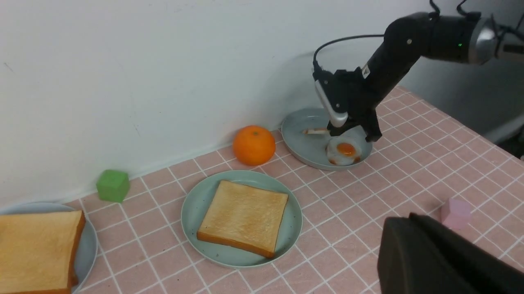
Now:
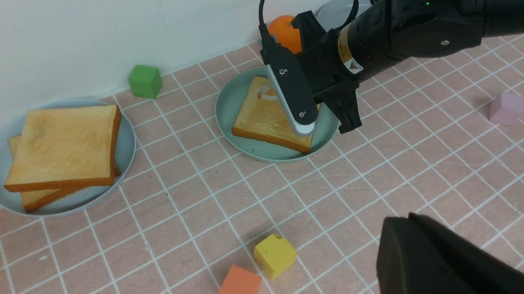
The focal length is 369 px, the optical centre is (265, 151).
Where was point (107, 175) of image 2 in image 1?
[64, 286]
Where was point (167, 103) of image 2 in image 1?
[133, 207]
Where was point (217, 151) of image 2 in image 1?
[181, 256]
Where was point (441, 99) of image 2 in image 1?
[396, 203]
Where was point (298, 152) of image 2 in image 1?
[262, 257]
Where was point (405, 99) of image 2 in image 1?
[363, 203]
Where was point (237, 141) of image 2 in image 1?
[201, 246]
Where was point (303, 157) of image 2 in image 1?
[267, 263]
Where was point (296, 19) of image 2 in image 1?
moved
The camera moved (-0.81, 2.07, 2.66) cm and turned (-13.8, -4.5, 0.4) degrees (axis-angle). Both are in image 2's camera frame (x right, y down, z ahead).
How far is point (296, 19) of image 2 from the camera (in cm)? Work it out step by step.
In image 1: it moved, so can't triangulate
Estimated depth ≈ 42.3 cm
